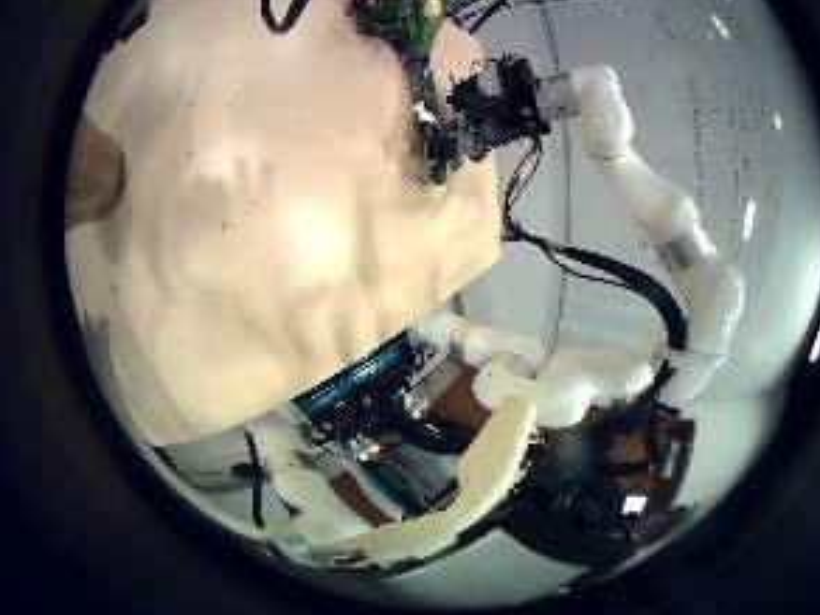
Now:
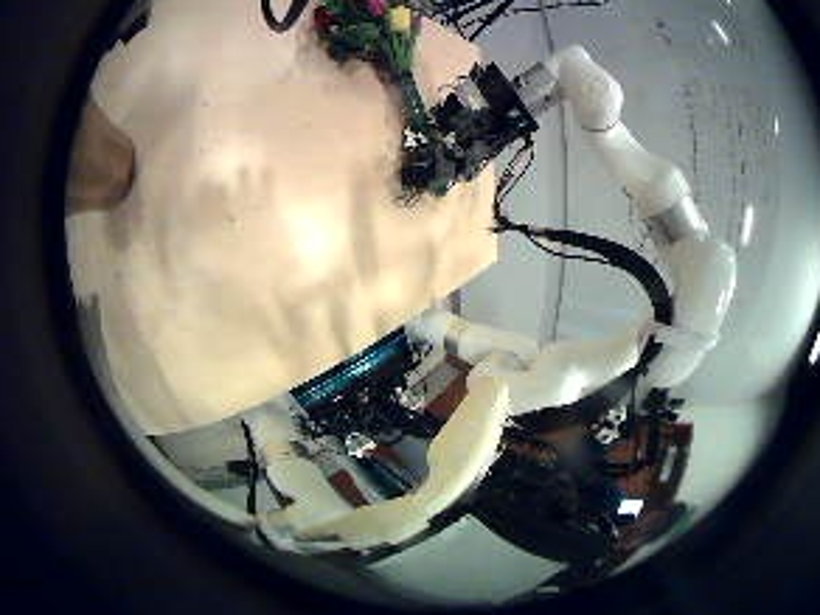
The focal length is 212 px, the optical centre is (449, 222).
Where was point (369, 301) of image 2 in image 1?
[372, 306]
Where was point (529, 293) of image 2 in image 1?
[531, 292]
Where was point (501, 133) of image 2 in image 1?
[512, 125]
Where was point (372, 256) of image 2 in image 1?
[375, 259]
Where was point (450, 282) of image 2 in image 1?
[453, 283]
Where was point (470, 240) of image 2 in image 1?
[474, 239]
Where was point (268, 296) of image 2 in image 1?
[267, 302]
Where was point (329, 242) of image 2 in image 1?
[331, 245]
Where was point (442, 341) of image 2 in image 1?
[447, 344]
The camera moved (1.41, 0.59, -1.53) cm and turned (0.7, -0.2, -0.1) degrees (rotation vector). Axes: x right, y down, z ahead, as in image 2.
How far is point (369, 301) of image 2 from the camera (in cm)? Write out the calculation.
Same point in image 1: (372, 306)
Lens distortion: small
Corrected for the turn = (372, 306) rotated by (-0.7, 0.2, 0.1) degrees = (372, 309)
Shift in y = 309 - 301 = 8 px, too small to triangulate
Depth ≈ 39.3 cm
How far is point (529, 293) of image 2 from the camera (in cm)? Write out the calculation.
Same point in image 1: (531, 292)
Lens distortion: small
Corrected for the turn = (531, 292) rotated by (-0.7, 0.2, 0.1) degrees = (532, 295)
Shift in x = 532 - 529 = 3 px, too small to triangulate
Depth ≈ 125.9 cm
